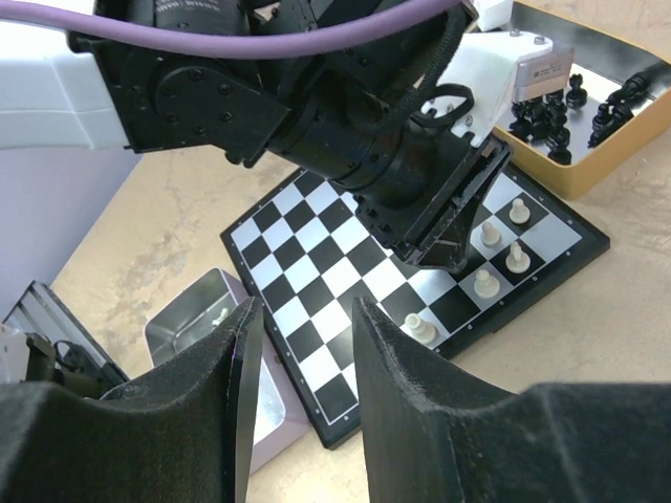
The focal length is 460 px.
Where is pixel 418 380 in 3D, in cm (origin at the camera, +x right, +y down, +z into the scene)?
(1.4, 2.3, 8.0)

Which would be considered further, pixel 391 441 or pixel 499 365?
pixel 499 365

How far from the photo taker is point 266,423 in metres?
0.423

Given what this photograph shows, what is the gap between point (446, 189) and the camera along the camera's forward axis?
28.5 centimetres

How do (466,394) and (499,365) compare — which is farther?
(499,365)

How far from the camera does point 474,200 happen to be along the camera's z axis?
314mm

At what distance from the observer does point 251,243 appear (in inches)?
20.28

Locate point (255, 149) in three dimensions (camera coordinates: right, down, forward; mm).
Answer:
(-39, -49, 218)

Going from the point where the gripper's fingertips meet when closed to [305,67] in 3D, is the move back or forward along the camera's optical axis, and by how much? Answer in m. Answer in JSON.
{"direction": "forward", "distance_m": 0.056}

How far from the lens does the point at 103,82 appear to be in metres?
0.180

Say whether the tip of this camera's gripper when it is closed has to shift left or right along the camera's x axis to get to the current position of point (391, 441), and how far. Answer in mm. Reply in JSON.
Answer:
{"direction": "right", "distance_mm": 19}

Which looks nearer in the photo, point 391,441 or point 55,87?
point 391,441

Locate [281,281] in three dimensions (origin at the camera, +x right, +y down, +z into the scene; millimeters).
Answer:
(-57, 31, 473)

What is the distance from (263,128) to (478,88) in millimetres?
137

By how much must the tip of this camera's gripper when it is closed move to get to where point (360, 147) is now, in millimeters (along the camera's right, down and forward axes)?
(23, -73, 97)

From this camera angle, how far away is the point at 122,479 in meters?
0.045

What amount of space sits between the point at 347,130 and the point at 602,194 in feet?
0.863

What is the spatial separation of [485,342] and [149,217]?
1.625ft

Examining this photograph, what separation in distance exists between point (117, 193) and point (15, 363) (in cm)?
36.6

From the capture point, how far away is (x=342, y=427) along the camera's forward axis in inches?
14.94

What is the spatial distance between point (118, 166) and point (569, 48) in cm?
68.3

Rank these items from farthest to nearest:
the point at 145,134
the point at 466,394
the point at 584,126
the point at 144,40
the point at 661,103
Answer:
1. the point at 584,126
2. the point at 661,103
3. the point at 145,134
4. the point at 144,40
5. the point at 466,394

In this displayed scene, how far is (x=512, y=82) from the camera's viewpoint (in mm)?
261

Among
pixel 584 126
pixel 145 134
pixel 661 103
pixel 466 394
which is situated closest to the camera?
pixel 466 394

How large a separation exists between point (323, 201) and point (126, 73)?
0.323 m

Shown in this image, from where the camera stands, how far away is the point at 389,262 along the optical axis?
16.82 inches

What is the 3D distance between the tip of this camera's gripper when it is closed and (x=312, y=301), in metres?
0.299
